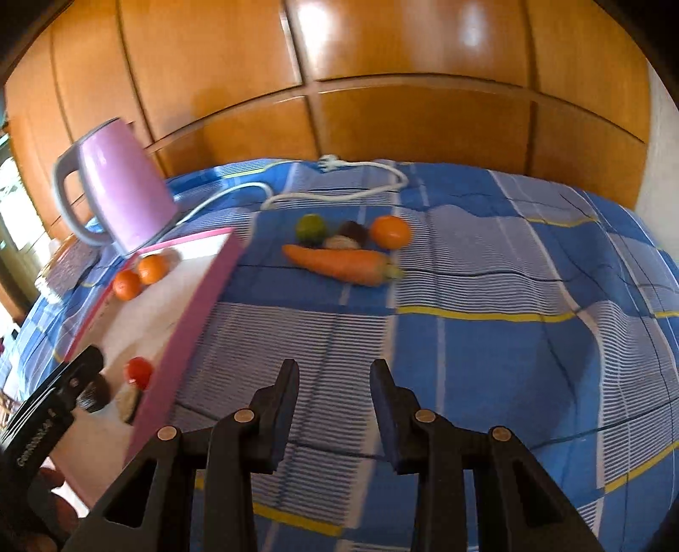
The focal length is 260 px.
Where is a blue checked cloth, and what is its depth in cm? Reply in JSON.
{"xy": [531, 315], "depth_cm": 17.0}
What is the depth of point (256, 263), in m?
0.269
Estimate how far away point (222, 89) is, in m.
0.335
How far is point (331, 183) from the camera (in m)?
0.356
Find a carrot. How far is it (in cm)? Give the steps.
Pixel: (364, 267)
Opposite edges: (340, 280), (343, 249)
Apparent span = sqrt((343 - 340)^2 + (280 - 249)^2) = 31 px
Physical span ≈ 2.6 cm
Depth = focal length * physical span / apparent span = 260 * 2.6 / 31 = 21.8 cm
